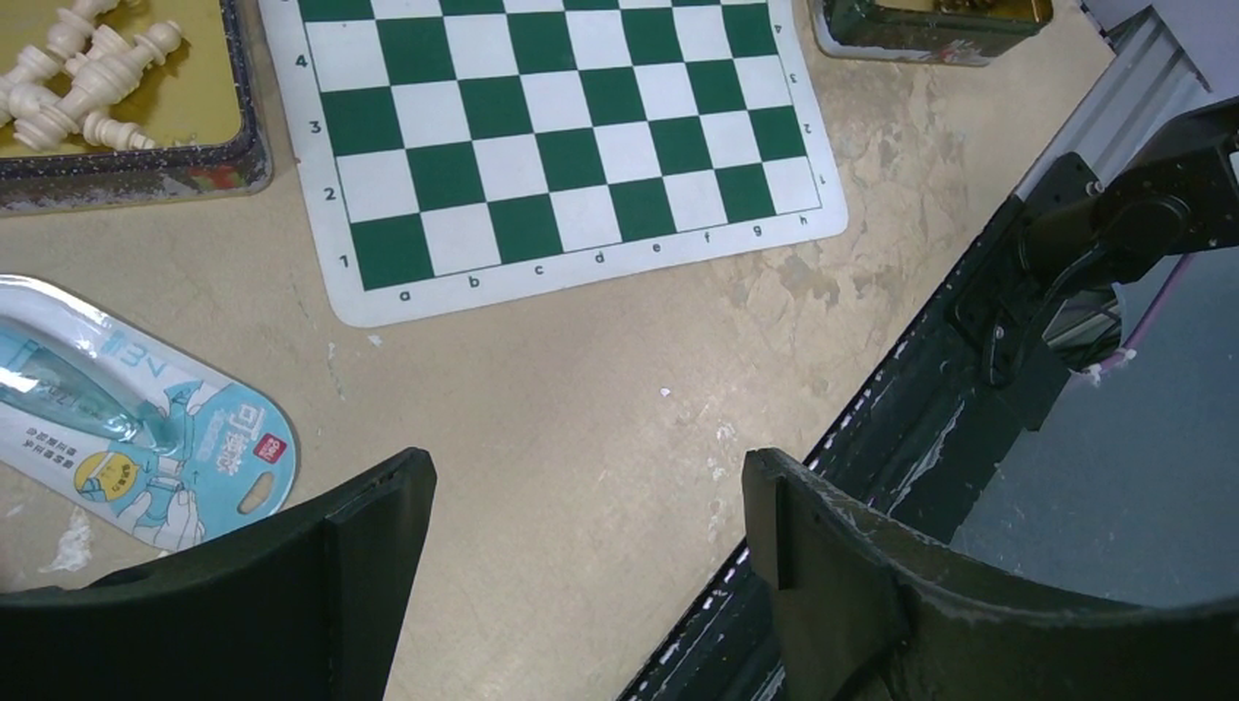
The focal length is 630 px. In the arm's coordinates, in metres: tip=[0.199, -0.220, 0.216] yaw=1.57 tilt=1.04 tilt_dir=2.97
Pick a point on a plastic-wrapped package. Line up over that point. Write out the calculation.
Plastic-wrapped package: at (139, 431)
Where the gripper would land: (500, 469)
Offset right in the image ≈ -0.161 m
Offset up in the image ≈ 0.014 m
Image right, in the arm's axes = (cos(yaw), sin(yaw)) = (cos(1.57), sin(1.57)) = (0.001, 1.000)
Image up, in the arm's axes = (-sin(yaw), cos(yaw)) = (-1.000, 0.001)
Move = offset right * image right + offset up * image up = -0.161 * (0.001, 1.000) + 0.014 * (-1.000, 0.001) = (-0.014, -0.161) m
New position = tip + move = (0.199, -0.220) + (-0.014, -0.161) = (0.185, -0.381) m
Distance to move = sqrt((-0.014)^2 + (-0.161)^2) = 0.162 m
Lined up already (within 0.02 m)? 0.162 >= 0.02, so no
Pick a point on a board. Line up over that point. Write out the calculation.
Board: at (553, 145)
Where the gripper would land: (500, 469)
Offset right in the image ≈ 0.021 m
Offset up in the image ≈ 0.190 m
Image right, in the arm's axes = (cos(yaw), sin(yaw)) = (cos(1.57), sin(1.57)) = (0.001, 1.000)
Image up, in the arm's axes = (-sin(yaw), cos(yaw)) = (-1.000, 0.001)
Move = offset right * image right + offset up * image up = 0.021 * (0.001, 1.000) + 0.190 * (-1.000, 0.001) = (-0.190, 0.021) m
New position = tip + move = (0.199, -0.220) + (-0.190, 0.021) = (0.009, -0.199) m
Distance to move = sqrt((-0.190)^2 + 0.021^2) = 0.191 m
Lined up already (within 0.02 m)? 0.191 >= 0.02, so no
